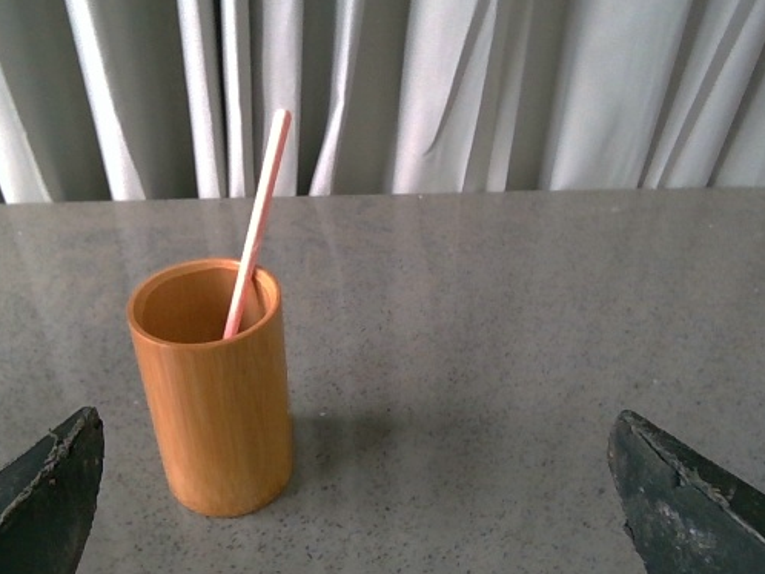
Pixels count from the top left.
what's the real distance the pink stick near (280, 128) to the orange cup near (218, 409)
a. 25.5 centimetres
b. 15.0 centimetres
b
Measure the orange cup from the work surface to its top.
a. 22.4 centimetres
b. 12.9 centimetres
b
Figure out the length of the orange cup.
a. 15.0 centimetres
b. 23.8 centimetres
a
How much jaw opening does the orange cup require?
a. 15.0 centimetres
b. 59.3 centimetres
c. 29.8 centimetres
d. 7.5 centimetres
d
